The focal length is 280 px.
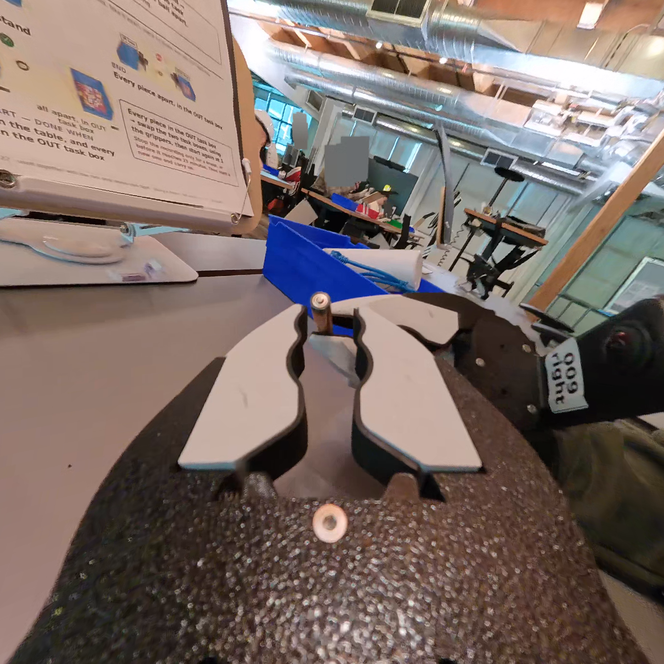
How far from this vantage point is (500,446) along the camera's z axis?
0.07m

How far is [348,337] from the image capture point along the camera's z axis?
15.9cm

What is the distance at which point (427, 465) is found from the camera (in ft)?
0.20

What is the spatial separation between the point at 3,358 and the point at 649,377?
360mm

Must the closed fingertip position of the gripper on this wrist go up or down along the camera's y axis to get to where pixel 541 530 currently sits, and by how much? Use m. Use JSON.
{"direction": "down", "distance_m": 0.047}

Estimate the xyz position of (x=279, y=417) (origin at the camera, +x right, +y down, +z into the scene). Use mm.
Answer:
(-14, 22, 73)

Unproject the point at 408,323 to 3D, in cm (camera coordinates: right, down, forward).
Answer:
(4.7, -0.5, 17.2)

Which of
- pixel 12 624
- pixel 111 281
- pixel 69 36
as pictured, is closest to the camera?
pixel 12 624

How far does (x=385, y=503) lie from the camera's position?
52mm

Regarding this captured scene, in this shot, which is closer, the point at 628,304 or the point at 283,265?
the point at 283,265

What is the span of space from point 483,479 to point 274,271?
459 mm

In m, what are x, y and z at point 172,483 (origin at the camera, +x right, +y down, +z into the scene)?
(-0.034, 0.032, 0.058)

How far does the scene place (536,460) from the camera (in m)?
0.06

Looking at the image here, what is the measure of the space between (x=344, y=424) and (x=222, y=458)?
0.21 m

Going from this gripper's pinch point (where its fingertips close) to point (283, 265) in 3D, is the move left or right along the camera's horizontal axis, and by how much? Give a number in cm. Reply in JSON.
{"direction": "left", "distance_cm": 7.8}

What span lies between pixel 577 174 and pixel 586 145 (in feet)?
3.54

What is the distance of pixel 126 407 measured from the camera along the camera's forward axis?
0.19 metres

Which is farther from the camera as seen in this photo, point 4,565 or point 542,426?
point 542,426

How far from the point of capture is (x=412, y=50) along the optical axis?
414.1 centimetres

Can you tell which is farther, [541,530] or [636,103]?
[636,103]

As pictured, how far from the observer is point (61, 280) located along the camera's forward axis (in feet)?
0.90

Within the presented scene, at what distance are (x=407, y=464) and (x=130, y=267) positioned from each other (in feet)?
1.32

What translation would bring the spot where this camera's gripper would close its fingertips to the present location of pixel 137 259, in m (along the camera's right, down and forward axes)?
(-0.258, -0.086, 0.228)

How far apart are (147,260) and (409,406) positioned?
423 mm

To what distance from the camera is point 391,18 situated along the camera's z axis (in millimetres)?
2949

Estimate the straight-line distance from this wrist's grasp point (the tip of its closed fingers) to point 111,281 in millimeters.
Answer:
290

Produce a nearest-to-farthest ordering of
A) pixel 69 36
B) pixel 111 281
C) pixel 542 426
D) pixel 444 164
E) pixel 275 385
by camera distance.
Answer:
pixel 275 385 → pixel 542 426 → pixel 69 36 → pixel 111 281 → pixel 444 164
